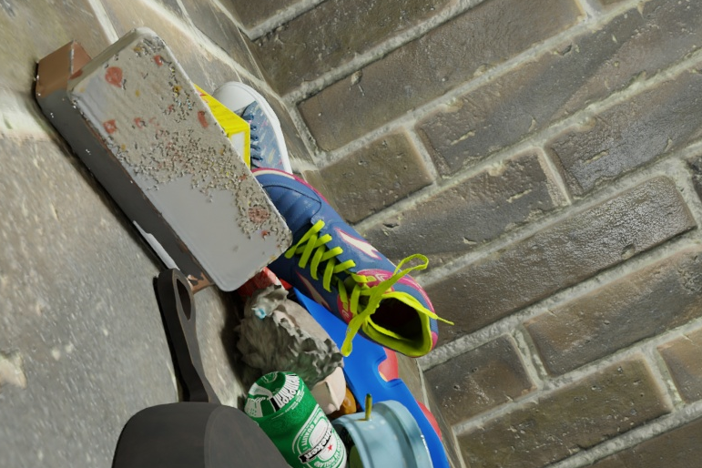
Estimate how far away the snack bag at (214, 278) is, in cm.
79.2
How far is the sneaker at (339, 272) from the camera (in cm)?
75.2
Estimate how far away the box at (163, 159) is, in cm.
62.7
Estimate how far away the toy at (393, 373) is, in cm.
109.4
